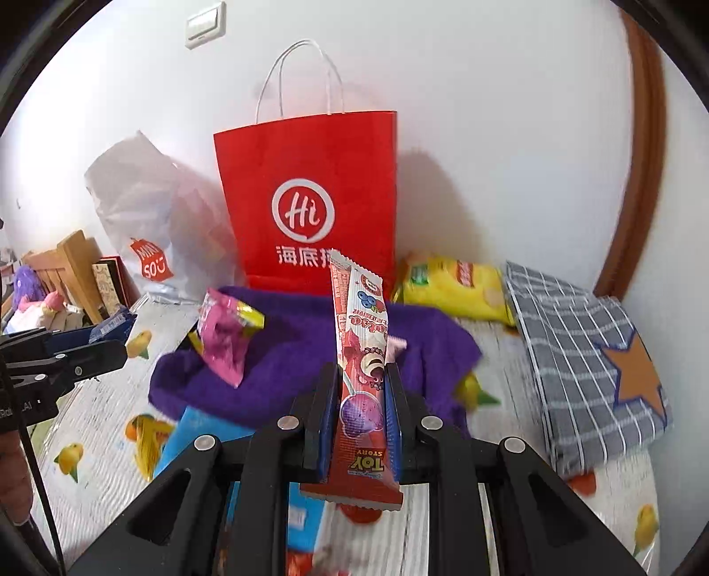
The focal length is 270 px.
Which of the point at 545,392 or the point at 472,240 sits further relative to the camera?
the point at 472,240

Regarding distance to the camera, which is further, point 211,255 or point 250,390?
point 211,255

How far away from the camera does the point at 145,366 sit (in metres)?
0.31

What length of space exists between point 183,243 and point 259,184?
5.99 inches

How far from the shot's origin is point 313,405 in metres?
0.09

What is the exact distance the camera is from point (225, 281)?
1.339 ft

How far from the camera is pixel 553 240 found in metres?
0.40

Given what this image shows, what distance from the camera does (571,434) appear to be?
0.19m

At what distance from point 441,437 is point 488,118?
0.43 m

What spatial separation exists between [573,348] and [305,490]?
1.272 ft

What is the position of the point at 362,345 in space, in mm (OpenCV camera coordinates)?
(1, 19, 117)

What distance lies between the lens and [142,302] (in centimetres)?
43.2

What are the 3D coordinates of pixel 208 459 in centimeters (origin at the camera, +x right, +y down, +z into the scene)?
(-4.3, 4.5, 5.9)

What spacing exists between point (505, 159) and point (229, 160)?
40.1 centimetres

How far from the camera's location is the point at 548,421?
21.5 cm

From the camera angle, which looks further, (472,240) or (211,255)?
(472,240)

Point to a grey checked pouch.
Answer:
[590,355]

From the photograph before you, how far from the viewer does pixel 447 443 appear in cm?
6.9

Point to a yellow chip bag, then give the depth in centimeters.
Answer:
(457, 288), 37.5 centimeters
